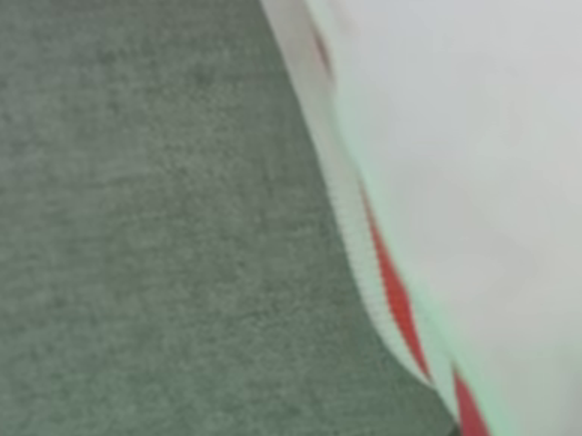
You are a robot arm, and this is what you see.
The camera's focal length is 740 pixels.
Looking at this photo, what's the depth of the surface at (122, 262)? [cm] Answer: 11.2 centimeters.
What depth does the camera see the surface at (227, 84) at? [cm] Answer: 11.0 centimeters.
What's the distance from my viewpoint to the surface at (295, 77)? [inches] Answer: 4.3 inches.
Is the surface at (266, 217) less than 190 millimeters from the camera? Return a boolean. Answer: True
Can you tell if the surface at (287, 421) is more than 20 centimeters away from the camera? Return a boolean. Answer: False
